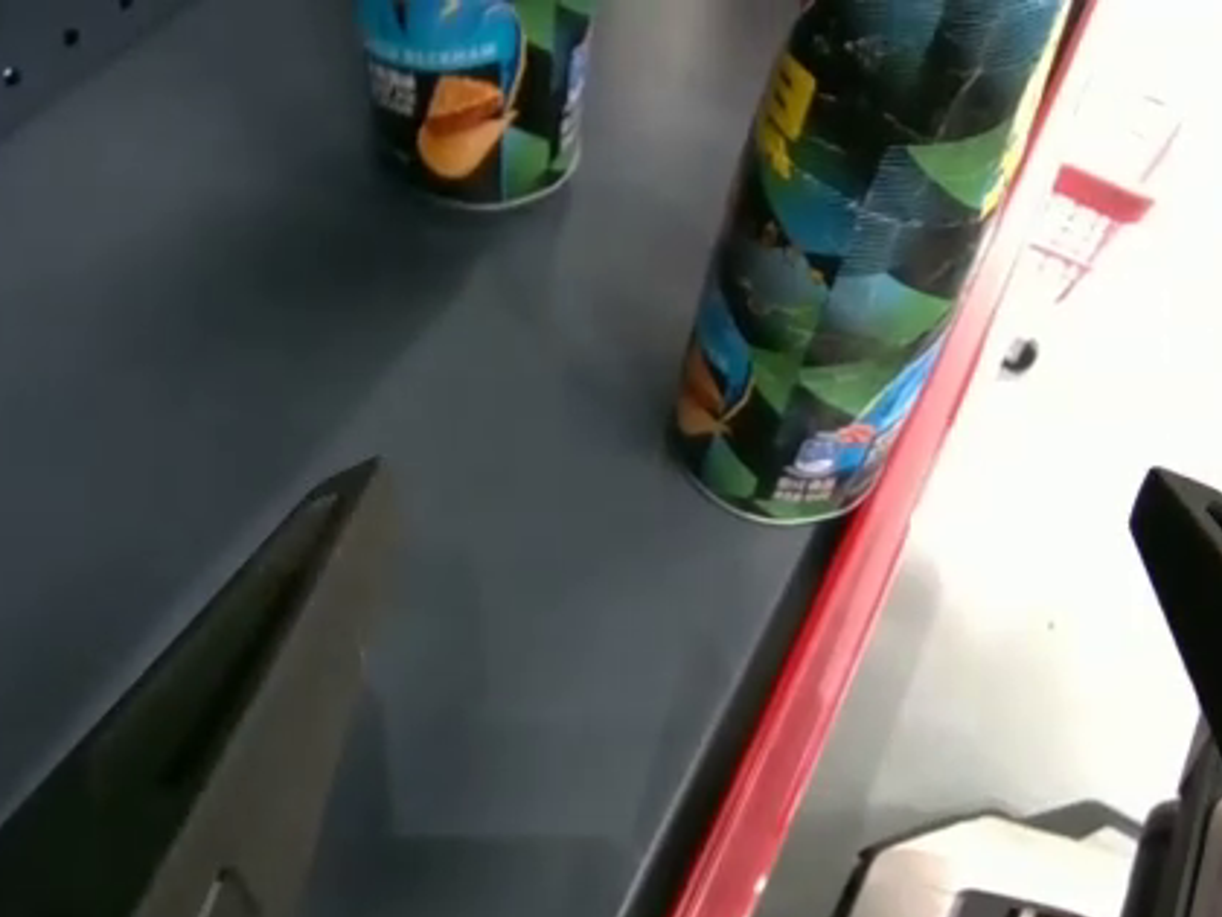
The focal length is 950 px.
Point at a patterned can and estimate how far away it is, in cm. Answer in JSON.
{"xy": [891, 129], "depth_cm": 18.2}
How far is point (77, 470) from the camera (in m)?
0.245
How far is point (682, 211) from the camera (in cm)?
31.3
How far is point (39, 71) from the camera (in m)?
0.298
